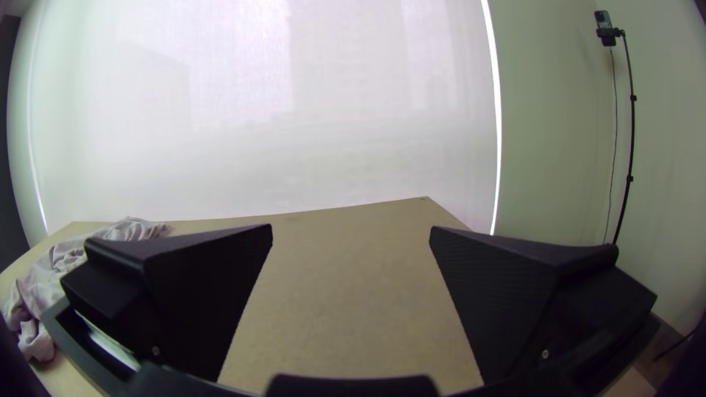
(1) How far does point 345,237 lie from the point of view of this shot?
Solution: 42.4cm
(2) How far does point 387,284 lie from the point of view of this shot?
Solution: 28.8cm
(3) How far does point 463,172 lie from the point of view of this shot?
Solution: 63.8cm
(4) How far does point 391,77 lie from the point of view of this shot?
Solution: 56.8cm
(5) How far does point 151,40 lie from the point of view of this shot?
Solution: 45.2cm
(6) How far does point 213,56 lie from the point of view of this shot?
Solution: 49.7cm
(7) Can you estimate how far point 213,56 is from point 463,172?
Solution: 70.6cm
